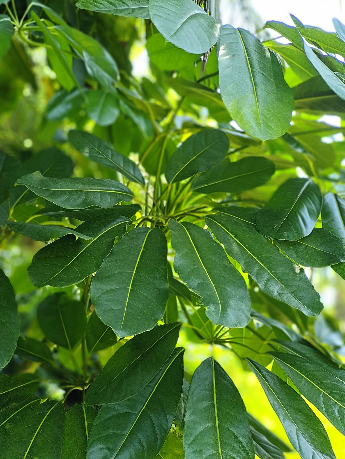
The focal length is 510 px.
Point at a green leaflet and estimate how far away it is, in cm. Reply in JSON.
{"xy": [266, 264], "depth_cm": 52.4}
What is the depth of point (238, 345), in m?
0.696
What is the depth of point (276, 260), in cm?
52.8
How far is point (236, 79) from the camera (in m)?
0.482
